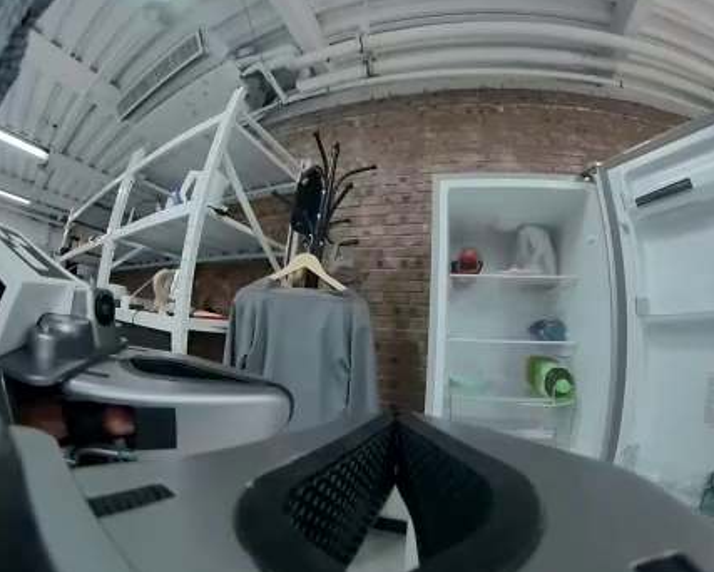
Estimate the true distance between point (574, 112) and the open fridge at pixel (442, 343). A rough figure will do.
Best guess: 169 centimeters.
Estimate the distance from the camera to the open fridge at pixel (442, 343). A rough figure will do.
Roughly 59 centimeters from the viewpoint.
How far away does point (266, 154) sit from the point where this was shot? A rough figure will do.
About 122 centimeters from the camera.
Give me the depth of point (422, 163). A rough figure will do.
I'd estimate 132 centimeters.
I want the one farther from the camera, point (303, 153) or point (445, 67).
I think point (303, 153).
